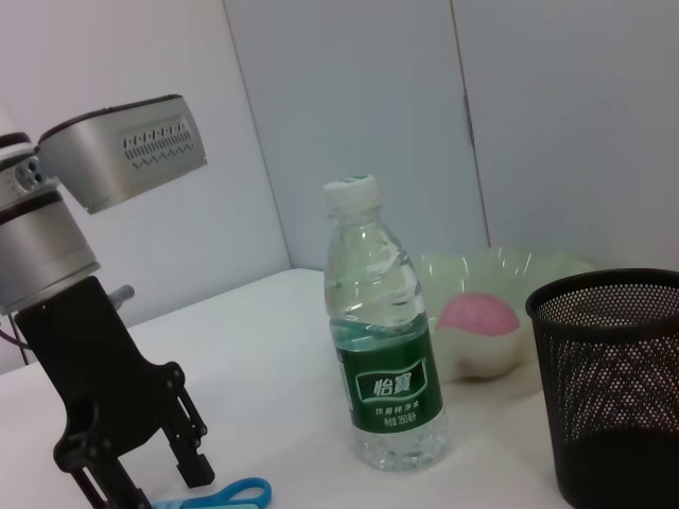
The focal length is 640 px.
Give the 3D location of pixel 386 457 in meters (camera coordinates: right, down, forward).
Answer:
(0.024, 0.122, 0.391)

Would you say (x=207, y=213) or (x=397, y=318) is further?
(x=207, y=213)

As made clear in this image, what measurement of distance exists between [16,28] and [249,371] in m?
0.502

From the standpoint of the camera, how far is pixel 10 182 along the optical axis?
0.322m

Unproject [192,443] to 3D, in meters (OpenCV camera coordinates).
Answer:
(-0.097, 0.118, 0.407)

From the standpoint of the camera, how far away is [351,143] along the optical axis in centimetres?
77.0

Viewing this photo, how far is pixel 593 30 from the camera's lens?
19.43 inches

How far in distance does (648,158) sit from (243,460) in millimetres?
372

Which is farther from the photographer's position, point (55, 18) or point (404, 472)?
point (55, 18)

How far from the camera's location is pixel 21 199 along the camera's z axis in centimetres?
32.5

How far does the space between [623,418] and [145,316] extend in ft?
2.324

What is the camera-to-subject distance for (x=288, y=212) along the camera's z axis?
3.096ft

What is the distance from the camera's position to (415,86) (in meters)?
0.658

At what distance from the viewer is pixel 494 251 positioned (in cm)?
62.0

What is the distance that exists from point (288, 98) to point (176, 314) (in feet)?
1.057

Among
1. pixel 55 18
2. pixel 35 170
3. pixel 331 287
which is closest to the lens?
pixel 35 170

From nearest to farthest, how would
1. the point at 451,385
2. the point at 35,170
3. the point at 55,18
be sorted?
the point at 35,170, the point at 451,385, the point at 55,18

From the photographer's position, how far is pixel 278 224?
3.185ft

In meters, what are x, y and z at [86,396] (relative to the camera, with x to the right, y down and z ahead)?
(-0.135, 0.073, 0.336)

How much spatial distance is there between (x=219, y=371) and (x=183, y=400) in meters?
0.221

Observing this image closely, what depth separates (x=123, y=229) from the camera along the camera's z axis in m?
0.853

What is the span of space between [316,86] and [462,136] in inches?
9.21
